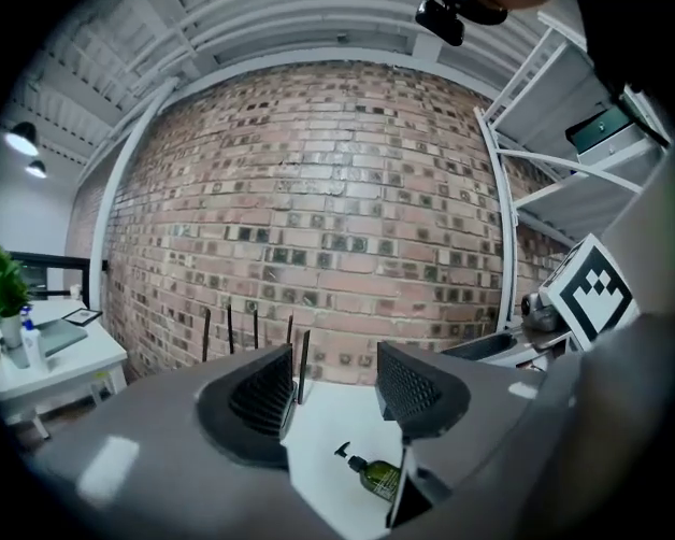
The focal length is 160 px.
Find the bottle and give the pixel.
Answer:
[378,475]

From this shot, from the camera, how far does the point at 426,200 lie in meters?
0.479

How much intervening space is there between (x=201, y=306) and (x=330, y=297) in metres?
0.485

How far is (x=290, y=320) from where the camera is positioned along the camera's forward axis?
0.413 metres

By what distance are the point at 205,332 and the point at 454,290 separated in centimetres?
73.9

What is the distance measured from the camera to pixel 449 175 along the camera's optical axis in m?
0.480

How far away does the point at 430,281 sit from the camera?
0.467 m

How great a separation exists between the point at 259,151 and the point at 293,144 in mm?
141

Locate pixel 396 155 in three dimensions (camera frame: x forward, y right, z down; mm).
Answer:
(490, 210, -409)

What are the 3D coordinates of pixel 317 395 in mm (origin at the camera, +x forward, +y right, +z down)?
(393, -56, 356)

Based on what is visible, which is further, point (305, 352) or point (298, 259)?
point (298, 259)

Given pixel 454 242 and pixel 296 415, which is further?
pixel 454 242

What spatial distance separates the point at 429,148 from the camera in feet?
1.599

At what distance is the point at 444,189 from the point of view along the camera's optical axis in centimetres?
47.8

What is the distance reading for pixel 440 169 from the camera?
48.3 cm

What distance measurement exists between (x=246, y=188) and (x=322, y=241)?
1.154 feet

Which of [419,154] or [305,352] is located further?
[419,154]

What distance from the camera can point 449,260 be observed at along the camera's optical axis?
467 millimetres
